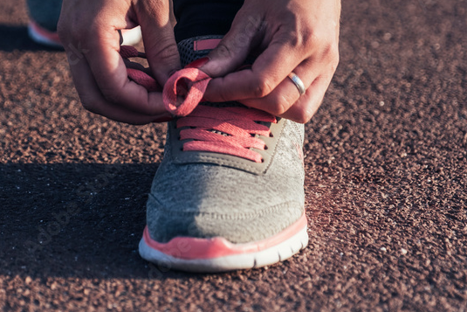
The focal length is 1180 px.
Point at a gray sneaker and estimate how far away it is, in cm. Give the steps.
Position in the image: (226, 187)
Endpoints: (217, 271), (219, 38)
Size in pixels = sqrt((219 - 217)**2 + (271 - 38)**2) = 233 px
Actual size ~ 14.0 cm
Depth = focal length * actual size / size in pixels = 1180 * 14.0 / 233 = 70.9 cm
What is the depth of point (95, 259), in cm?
71.5
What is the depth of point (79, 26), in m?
0.680
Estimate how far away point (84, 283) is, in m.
0.692
